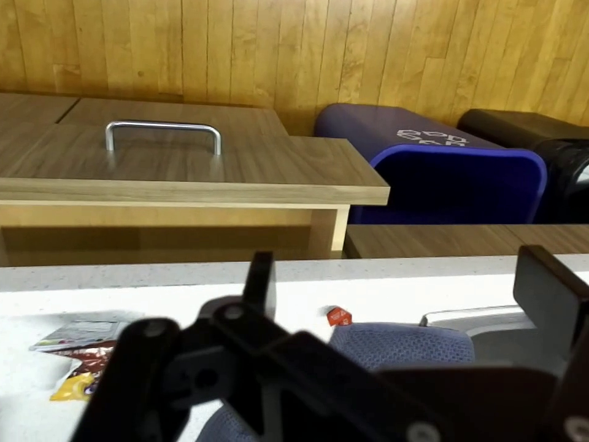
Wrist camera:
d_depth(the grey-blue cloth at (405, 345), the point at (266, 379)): 34 centimetres
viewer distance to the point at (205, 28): 104 centimetres
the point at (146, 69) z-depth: 106 centimetres
